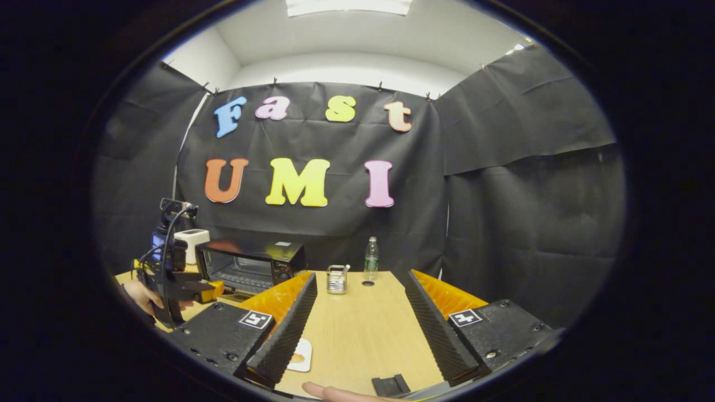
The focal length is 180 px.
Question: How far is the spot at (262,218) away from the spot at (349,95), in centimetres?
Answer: Straight line: 110.4cm.

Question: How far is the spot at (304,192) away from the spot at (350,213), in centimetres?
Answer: Straight line: 29.1cm.

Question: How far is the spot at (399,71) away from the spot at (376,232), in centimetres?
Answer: Straight line: 166.2cm.

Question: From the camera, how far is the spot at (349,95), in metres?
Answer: Depth: 1.077m.

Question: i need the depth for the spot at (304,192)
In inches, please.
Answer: Around 38.1in.

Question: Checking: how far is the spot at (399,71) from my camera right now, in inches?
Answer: 48.1in from the camera.

